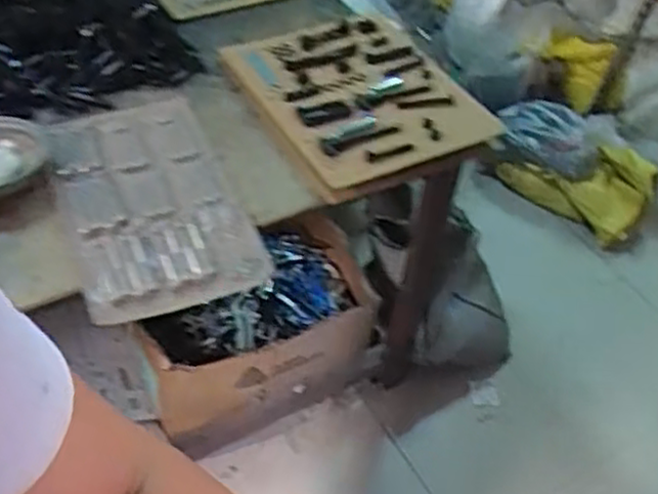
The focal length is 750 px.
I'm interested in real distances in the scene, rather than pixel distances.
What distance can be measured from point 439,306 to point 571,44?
1215 millimetres

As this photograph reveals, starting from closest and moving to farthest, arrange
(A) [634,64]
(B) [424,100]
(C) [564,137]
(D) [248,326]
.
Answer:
(B) [424,100]
(D) [248,326]
(C) [564,137]
(A) [634,64]

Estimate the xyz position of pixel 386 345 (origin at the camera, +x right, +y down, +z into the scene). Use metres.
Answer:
(0.126, 0.218, 1.645)

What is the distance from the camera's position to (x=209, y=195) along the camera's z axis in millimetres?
1043

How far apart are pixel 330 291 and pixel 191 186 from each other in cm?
66.3

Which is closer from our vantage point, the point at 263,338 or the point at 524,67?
the point at 263,338

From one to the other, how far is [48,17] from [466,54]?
1.616 m

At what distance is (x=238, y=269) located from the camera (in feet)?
3.110

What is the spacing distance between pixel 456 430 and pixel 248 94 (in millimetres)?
932

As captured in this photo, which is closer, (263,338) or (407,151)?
(407,151)

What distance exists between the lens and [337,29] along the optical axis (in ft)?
4.339

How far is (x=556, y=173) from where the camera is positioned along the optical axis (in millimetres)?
2149

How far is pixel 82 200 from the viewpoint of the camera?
3.450 ft

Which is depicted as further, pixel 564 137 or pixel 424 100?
pixel 564 137

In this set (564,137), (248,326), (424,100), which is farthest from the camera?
(564,137)

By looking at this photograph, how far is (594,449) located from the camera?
1678 mm

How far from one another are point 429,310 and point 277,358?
348mm

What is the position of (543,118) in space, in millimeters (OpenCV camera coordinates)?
(609, -364, 2111)

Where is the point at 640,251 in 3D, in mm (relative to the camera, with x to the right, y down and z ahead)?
(987, 15, 2358)

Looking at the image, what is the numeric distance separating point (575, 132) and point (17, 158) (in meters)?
1.538

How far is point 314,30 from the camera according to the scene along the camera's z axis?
4.393ft

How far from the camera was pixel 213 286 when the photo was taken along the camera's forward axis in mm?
958

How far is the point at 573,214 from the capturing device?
2.179 metres
